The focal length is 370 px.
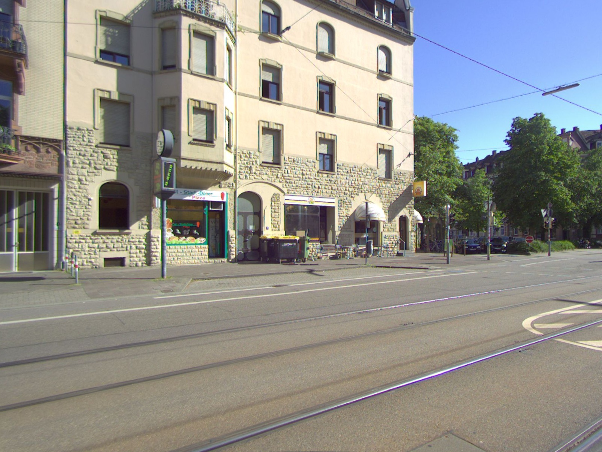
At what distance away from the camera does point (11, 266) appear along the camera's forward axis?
48.4 feet

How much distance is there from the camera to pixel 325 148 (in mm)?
22917

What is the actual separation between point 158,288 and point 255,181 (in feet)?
31.7

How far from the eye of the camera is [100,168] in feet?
53.0

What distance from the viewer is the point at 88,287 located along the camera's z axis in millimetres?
11212

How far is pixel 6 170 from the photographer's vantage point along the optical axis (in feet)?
45.3

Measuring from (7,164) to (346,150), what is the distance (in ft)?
55.4

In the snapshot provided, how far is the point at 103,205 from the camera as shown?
21.8 meters

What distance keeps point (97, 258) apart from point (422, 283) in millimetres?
13197

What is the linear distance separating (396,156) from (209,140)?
13782mm

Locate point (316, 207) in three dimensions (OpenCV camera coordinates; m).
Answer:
(0.98, -1.05, 22.25)

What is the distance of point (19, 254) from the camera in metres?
14.9

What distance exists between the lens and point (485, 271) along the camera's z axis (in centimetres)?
1468

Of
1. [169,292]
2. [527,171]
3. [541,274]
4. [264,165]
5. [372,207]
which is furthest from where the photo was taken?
[527,171]

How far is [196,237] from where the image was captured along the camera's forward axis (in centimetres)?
1822

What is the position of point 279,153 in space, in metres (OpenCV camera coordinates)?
(-1.20, -3.91, 20.90)

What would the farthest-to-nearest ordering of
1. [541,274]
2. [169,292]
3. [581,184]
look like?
[581,184]
[541,274]
[169,292]

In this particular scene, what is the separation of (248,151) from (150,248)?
6.85 m

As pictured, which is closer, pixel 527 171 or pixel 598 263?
pixel 598 263

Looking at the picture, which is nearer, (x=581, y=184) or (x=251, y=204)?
(x=251, y=204)

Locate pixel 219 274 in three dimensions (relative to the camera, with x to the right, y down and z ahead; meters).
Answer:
(-3.10, 1.76, 14.30)

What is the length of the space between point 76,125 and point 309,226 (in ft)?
50.6

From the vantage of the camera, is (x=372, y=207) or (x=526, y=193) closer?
(x=372, y=207)
